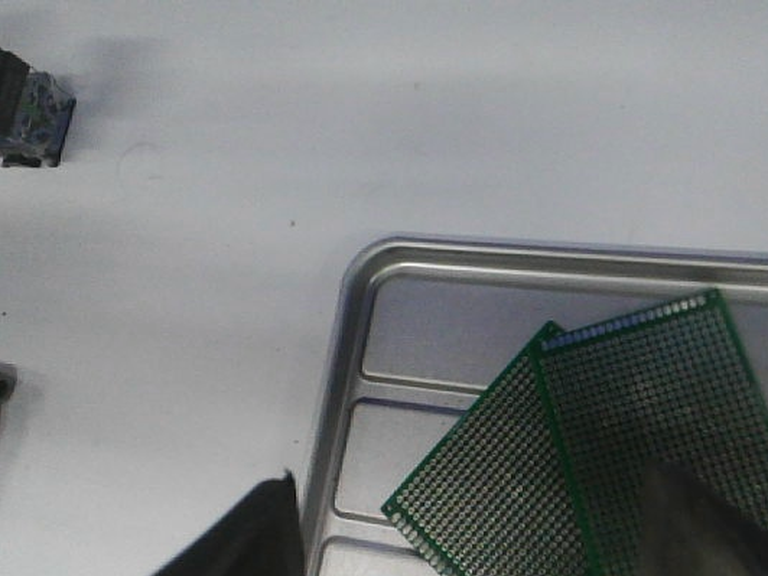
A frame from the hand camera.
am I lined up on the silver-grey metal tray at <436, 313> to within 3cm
Yes
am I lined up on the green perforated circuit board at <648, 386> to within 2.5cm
No
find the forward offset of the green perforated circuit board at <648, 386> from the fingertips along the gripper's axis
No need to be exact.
Approx. 10cm.
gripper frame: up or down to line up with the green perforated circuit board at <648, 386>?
Down.
